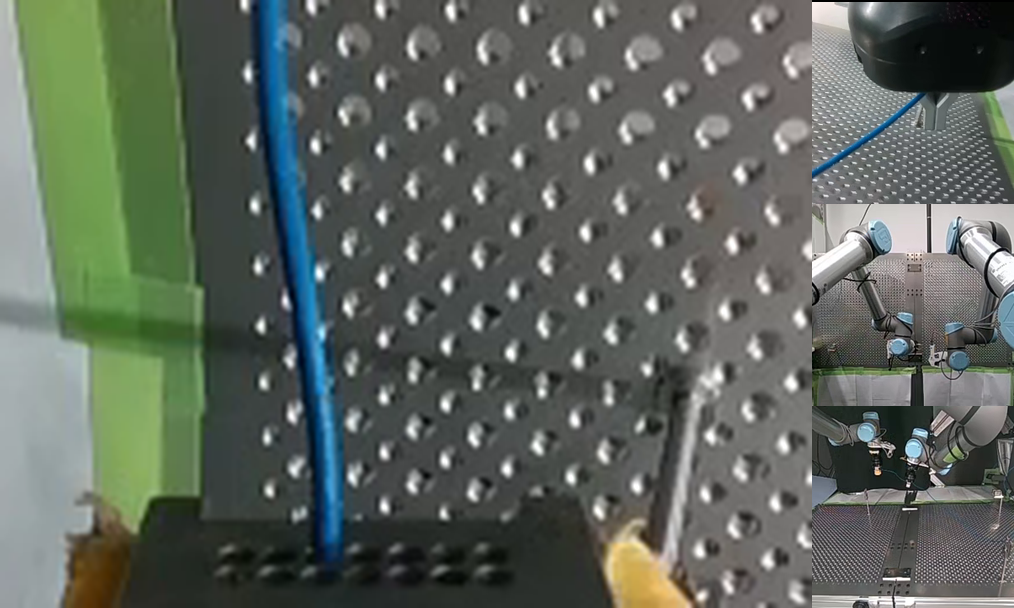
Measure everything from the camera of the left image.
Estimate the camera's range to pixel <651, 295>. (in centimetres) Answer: Roughly 40.4 centimetres.
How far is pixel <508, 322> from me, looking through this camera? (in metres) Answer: Roughly 0.417 metres.
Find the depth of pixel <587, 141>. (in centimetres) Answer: I'd say 39.0 centimetres.
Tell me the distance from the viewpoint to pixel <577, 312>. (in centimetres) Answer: 41.0 centimetres, roughly.
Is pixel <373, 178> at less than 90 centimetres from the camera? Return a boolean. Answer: True
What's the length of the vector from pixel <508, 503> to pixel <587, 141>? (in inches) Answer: 4.7 inches or so.
